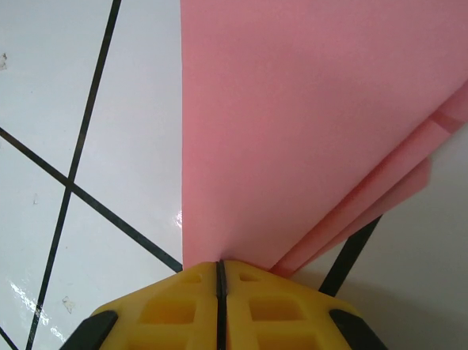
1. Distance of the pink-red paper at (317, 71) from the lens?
73 mm
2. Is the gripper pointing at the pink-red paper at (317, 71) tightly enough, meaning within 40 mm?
No
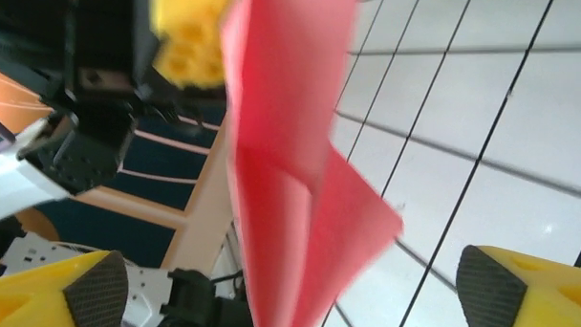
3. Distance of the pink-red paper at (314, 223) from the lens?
149 mm
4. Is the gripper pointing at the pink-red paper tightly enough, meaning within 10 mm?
No
